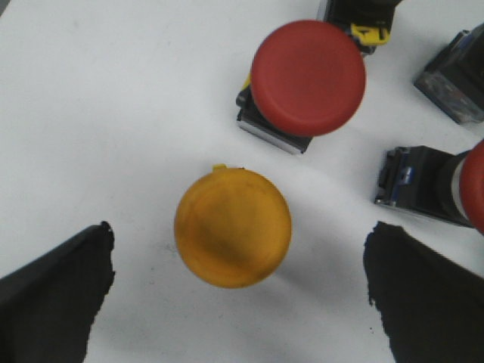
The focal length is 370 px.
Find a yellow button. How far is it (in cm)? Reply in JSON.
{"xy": [232, 219], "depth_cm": 11.8}
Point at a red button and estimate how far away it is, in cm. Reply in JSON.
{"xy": [308, 67], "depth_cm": 12.1}
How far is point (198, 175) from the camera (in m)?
0.192
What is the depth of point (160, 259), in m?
0.189
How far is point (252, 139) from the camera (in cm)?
19.5
